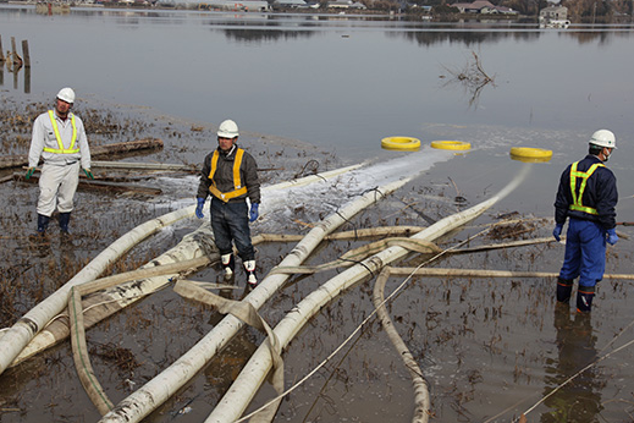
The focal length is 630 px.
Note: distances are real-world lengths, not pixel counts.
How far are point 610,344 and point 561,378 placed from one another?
104 centimetres

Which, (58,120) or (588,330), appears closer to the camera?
(588,330)

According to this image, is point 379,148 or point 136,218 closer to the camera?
point 136,218

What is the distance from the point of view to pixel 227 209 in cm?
762

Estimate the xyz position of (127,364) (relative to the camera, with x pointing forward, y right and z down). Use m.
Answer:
(5.98, -1.79, 1.45)

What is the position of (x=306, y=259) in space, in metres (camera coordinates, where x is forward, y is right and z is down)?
(8.95, -0.16, 0.69)

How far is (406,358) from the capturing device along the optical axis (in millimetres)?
6157

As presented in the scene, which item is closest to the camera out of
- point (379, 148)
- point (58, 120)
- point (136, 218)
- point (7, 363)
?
point (7, 363)

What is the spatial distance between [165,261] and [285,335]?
7.70ft

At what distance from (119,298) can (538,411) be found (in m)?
4.53

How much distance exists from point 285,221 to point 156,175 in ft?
12.8

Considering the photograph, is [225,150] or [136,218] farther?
[136,218]

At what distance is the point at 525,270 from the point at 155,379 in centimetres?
548

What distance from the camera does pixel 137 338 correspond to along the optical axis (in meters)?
6.56

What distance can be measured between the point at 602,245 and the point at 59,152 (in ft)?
23.4

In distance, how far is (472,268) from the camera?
29.0 feet

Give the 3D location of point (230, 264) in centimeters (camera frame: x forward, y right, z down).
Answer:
(825, -114, 70)

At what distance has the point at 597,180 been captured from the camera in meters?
6.75

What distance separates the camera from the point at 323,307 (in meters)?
7.42

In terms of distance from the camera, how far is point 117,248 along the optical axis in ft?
27.0

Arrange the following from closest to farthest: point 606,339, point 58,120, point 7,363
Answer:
point 7,363 < point 606,339 < point 58,120

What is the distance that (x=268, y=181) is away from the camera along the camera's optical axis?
517 inches

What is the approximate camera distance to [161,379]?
536 centimetres
